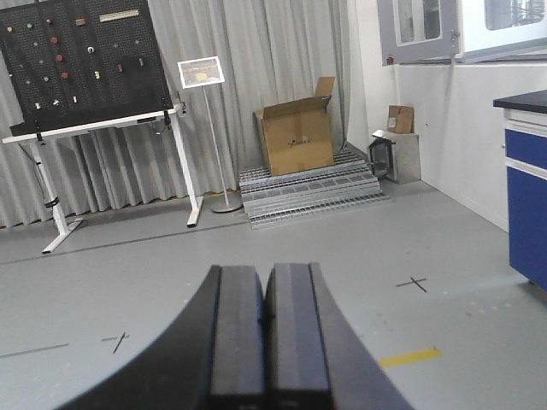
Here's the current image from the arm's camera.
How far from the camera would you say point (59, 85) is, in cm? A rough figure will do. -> About 280 centimetres from the camera.
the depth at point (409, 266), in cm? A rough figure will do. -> It's 204 centimetres away.
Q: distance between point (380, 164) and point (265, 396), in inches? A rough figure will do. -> Looks like 135 inches.
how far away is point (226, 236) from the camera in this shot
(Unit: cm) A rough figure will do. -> Looks like 277 centimetres.
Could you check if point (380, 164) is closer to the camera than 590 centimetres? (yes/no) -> Yes.
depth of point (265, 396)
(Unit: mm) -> That's 76 millimetres.
